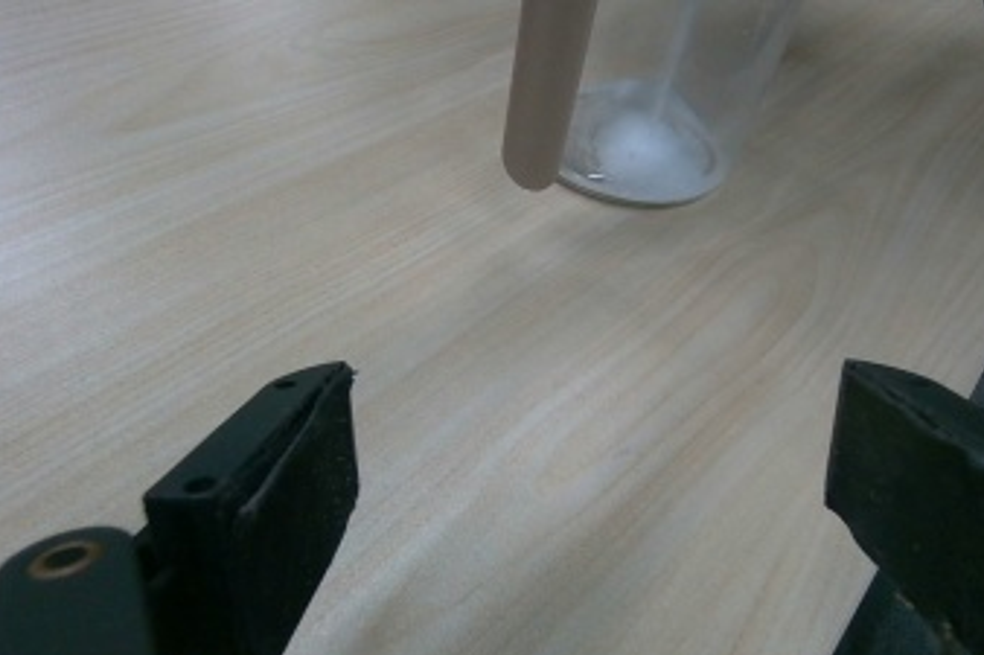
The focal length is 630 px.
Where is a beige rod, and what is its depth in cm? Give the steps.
Pixel: (542, 106)
Opposite edges: (510, 87), (574, 96)
Apparent span = √((574 − 510)² + (96 − 87)²) = 65 px
Physical span ≈ 1.6 cm
Depth = focal length × physical span / apparent span = 630 × 1.6 / 65 = 15.5 cm
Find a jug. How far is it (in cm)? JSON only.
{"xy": [633, 109], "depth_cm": 18.5}
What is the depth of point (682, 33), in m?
0.167
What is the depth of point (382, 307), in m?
0.170
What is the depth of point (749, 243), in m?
0.208
